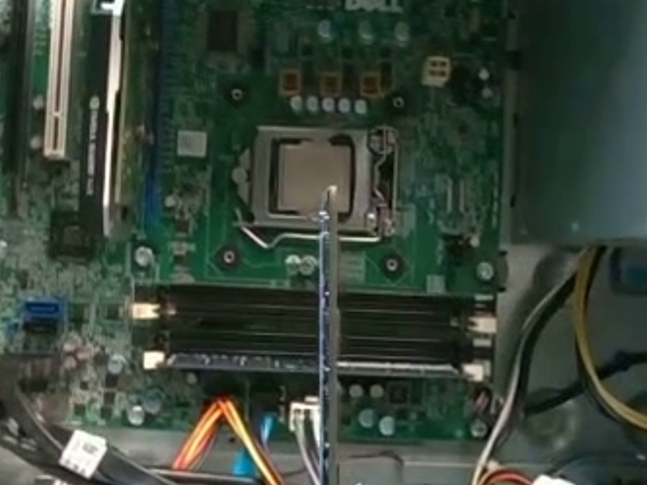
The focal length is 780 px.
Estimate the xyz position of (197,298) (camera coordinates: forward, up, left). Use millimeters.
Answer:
(346, -25, 57)

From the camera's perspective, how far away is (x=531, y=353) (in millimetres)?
362

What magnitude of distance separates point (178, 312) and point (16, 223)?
0.280 ft

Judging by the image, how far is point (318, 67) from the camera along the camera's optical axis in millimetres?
358

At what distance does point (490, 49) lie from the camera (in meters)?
0.366

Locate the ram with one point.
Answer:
(326, 320)

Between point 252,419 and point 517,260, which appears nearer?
point 252,419

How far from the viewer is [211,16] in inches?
13.91

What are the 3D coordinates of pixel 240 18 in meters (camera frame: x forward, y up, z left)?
(0.356, 0.104, 0.039)

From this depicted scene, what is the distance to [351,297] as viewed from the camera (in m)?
0.352

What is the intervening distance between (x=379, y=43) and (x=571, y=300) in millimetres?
153

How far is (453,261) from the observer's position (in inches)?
14.22

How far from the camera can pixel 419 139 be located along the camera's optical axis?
362 millimetres

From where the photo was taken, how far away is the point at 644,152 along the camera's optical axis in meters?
0.246

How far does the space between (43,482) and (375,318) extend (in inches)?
6.33

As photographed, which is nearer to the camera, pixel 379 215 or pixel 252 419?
pixel 252 419

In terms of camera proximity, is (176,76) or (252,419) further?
(176,76)

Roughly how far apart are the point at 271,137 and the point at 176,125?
45mm
